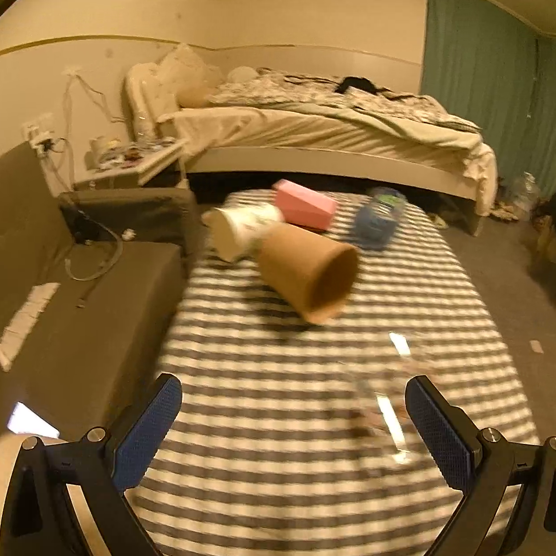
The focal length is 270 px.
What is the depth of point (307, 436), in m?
0.21
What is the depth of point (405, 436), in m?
0.21
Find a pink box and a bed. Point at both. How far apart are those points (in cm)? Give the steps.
Pink box: pixel (303, 204), depth ≈ 39.7 cm
Bed: pixel (325, 124), depth ≈ 117.8 cm
Difference in the image plane ≈ 76.0 cm
Depth difference = 117.8 - 39.7 = 78.1 cm
Distance = √(difference in the image plane² + depth difference²) = √(76.0² + 78.1²) = 109.0 cm
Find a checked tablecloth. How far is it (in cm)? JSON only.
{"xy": [280, 417], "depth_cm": 22.0}
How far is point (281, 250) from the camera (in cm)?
27.0
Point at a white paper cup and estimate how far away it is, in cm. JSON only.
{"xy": [238, 231], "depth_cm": 31.8}
